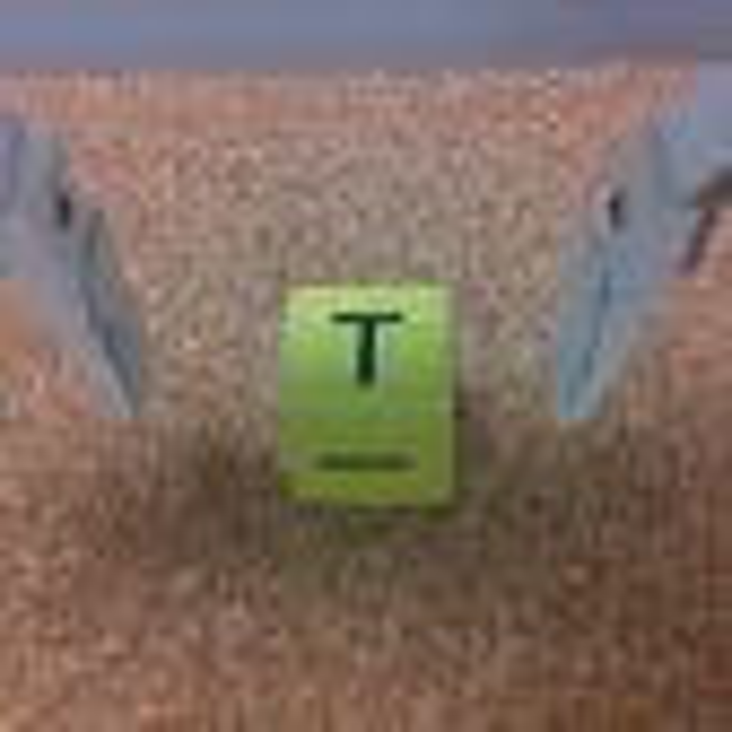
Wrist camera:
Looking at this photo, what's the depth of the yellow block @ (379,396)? Seen from the camera, the yellow block @ (379,396) lies at a depth of 17.2 cm.
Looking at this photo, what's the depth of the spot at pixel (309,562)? Seen from the camera, the spot at pixel (309,562) lies at a depth of 19.5 cm.
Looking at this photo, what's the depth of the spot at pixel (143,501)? Seen from the camera, the spot at pixel (143,501) lies at a depth of 20.7 cm.
